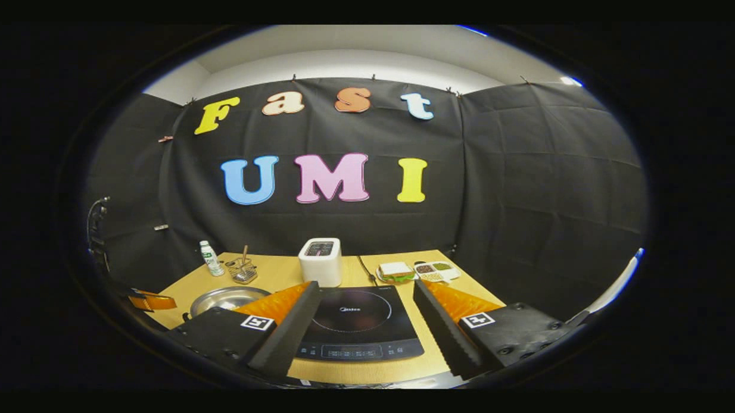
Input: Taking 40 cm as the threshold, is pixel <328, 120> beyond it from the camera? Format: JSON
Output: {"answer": true}
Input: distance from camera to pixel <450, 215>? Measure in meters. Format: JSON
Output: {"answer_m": 1.007}
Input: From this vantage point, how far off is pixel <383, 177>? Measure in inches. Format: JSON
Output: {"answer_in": 35.2}
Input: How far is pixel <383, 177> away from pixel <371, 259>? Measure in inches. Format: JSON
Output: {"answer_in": 18.0}
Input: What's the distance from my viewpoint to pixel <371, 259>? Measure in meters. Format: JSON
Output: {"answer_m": 0.804}
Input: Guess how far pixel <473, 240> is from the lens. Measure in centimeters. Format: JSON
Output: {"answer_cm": 94.5}
